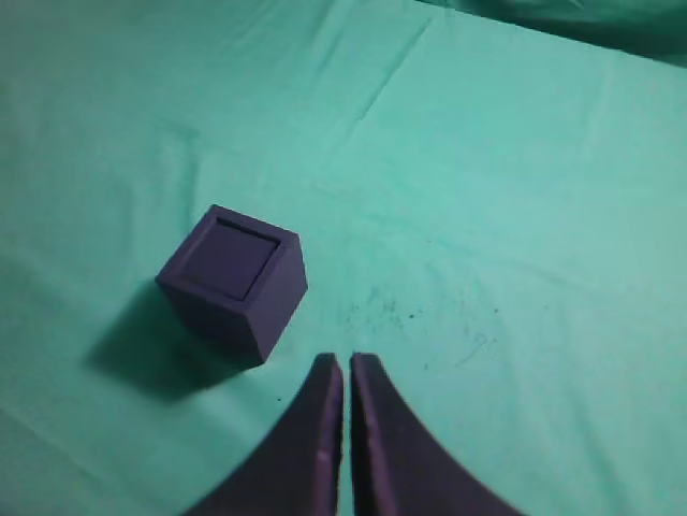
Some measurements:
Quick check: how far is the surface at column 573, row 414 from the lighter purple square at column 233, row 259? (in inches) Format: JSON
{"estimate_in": 11.1}
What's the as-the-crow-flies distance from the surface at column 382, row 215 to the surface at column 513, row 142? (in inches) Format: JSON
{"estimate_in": 6.9}
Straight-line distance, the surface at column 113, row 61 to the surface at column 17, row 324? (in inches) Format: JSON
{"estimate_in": 15.2}
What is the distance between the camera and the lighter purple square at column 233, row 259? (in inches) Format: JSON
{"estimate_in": 15.7}
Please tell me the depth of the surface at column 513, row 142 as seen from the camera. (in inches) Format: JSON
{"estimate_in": 22.5}
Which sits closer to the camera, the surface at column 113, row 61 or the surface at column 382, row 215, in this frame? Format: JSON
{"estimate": "surface at column 382, row 215"}
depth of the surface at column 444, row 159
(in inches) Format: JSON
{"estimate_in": 22.1}
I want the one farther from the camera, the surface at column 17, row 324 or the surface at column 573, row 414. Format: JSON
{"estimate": "surface at column 17, row 324"}
